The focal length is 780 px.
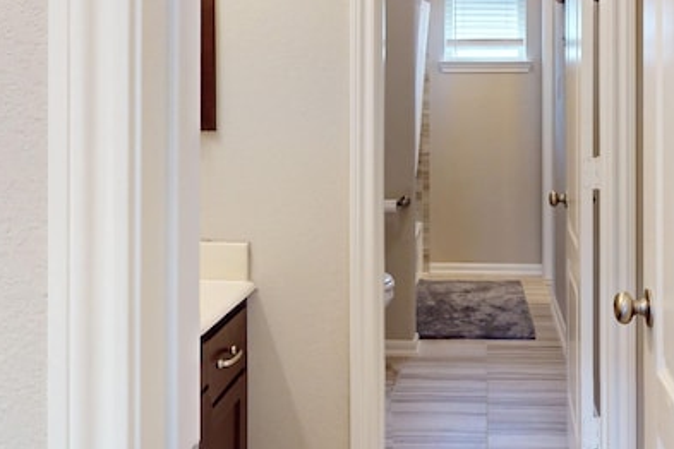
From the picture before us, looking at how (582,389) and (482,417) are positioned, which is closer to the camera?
(582,389)

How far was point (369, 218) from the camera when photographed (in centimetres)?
206

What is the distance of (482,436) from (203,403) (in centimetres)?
173

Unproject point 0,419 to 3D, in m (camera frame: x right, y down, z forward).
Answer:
(-0.25, 0.15, 0.62)

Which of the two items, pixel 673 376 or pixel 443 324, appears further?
pixel 443 324

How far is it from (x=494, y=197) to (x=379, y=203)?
15.1ft

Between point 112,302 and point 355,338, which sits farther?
point 355,338

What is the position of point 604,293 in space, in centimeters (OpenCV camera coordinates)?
(70, 18, 198)

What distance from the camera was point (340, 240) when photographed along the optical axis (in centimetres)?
212

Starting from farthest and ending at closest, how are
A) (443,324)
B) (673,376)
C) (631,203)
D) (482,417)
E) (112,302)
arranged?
(443,324), (482,417), (631,203), (673,376), (112,302)

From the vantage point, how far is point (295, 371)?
216 cm

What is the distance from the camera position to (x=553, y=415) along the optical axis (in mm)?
3329

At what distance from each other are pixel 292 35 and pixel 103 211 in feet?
5.22

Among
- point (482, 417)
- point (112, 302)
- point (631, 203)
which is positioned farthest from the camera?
point (482, 417)

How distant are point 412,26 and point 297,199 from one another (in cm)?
227

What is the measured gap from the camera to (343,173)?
210cm

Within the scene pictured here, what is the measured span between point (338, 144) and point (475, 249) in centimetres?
467

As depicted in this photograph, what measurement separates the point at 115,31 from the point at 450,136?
610 centimetres

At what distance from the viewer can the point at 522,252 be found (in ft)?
21.4

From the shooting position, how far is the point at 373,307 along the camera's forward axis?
2.09m

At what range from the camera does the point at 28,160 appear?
605mm

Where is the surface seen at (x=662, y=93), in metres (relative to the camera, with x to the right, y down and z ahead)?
(0.48, -0.19, 1.09)

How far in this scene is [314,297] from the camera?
2.14m
